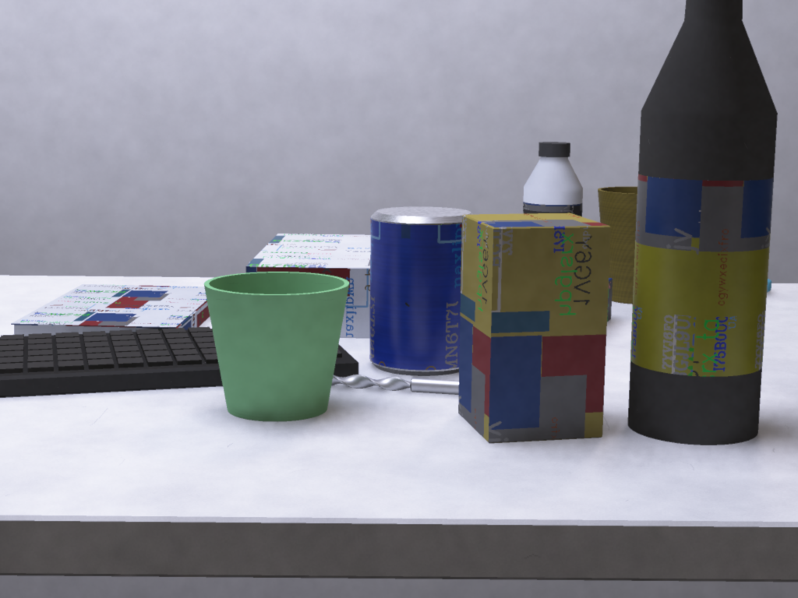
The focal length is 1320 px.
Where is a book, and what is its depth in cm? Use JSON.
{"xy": [118, 310], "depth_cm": 105.4}
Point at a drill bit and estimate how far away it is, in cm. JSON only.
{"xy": [400, 384], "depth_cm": 86.2}
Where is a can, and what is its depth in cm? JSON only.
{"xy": [415, 290], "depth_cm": 89.4}
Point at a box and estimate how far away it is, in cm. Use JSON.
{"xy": [533, 325], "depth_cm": 74.0}
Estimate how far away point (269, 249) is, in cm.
111.4
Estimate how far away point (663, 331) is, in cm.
74.7
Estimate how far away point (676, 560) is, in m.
0.624
